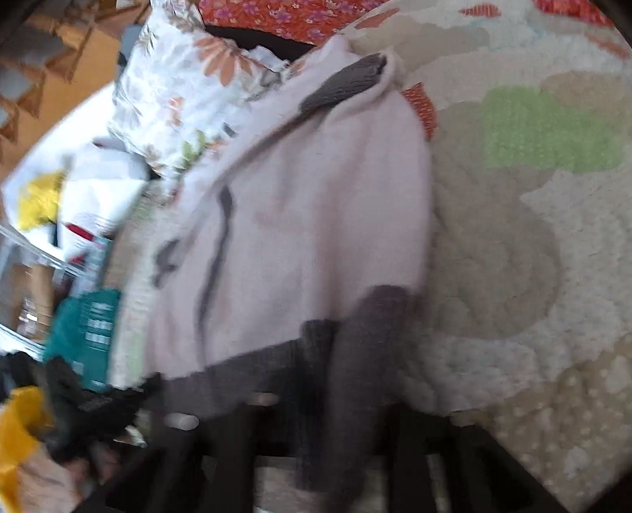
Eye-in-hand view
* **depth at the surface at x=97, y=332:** 502 millimeters.
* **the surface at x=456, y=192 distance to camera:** 114 millimeters.
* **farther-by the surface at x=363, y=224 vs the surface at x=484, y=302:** 41 millimeters.
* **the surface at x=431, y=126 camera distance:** 145 millimeters.
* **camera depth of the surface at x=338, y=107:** 183 millimeters.
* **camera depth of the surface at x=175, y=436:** 57 millimeters.
